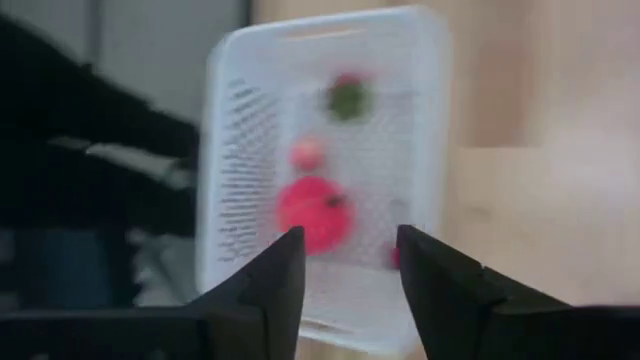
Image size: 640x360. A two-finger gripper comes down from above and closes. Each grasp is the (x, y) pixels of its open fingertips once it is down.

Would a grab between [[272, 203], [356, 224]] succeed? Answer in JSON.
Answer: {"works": false, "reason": "blocked"}

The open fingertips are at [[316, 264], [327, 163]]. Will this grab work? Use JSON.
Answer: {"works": true}

